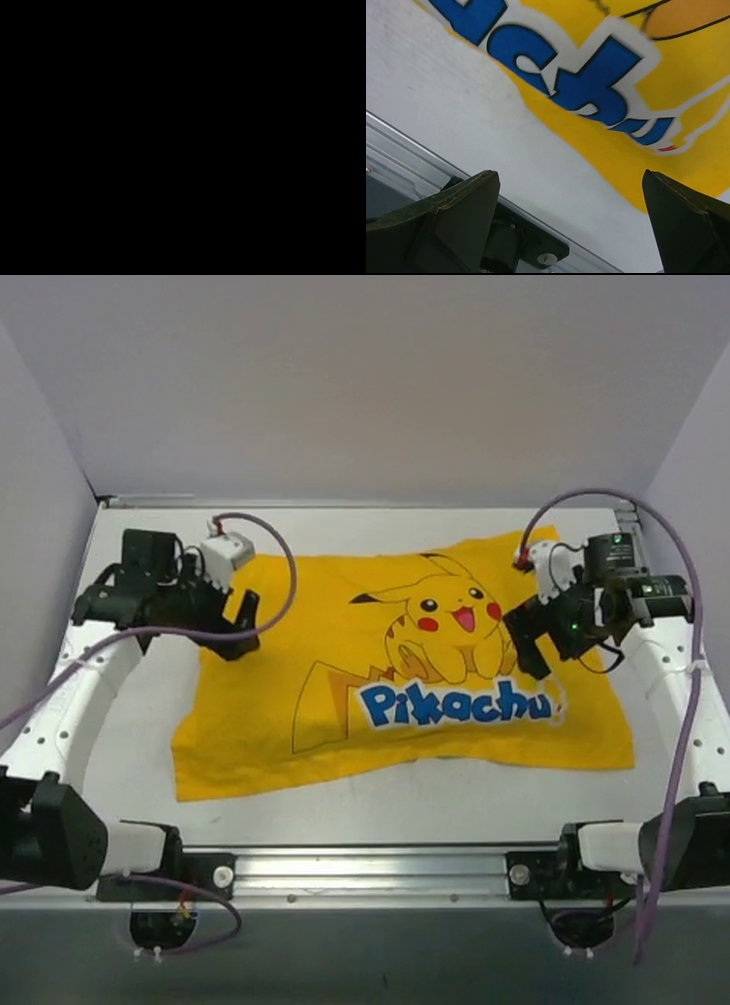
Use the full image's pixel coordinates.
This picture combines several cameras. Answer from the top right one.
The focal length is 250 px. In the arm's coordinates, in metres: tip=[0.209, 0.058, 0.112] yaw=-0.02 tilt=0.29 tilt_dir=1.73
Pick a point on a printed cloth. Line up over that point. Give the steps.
Printed cloth: pixel (701, 128)
Spot straight below the gripper: (572, 99)
Offset right in the picture ≈ 0.123 m
Offset up in the picture ≈ -0.024 m
Picture right, in the arm's axes = (cos(yaw), sin(yaw)) = (cos(-0.02), sin(-0.02)) = (1.000, -0.020)
Picture up, in the arm's axes = (-sin(yaw), cos(yaw)) = (0.020, 1.000)
Move = offset right × picture right + offset up × picture up = 0.123 × (1.000, -0.020) + (-0.024) × (0.020, 1.000) = (0.123, -0.026) m
New position = tip + move = (0.209, 0.058) + (0.123, -0.026) = (0.332, 0.032) m
Distance to move = √(0.123² + (-0.026)²) = 0.126 m
Already lined up (within 0.02 m)? 0.126 ≥ 0.02, so no
